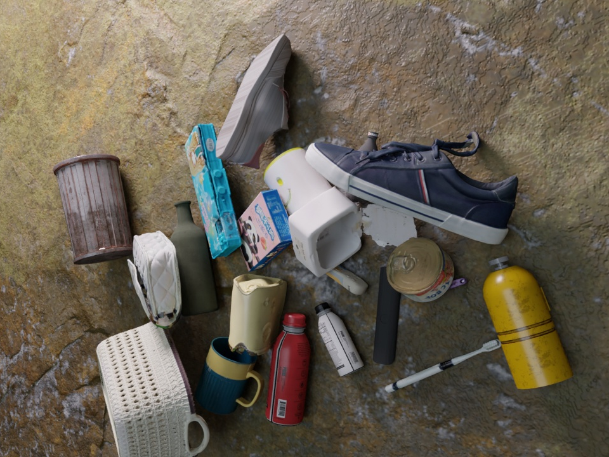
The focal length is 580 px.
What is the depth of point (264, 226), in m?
0.936
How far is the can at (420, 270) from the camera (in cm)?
82.5
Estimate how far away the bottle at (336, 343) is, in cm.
91.4
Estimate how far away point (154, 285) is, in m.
1.006
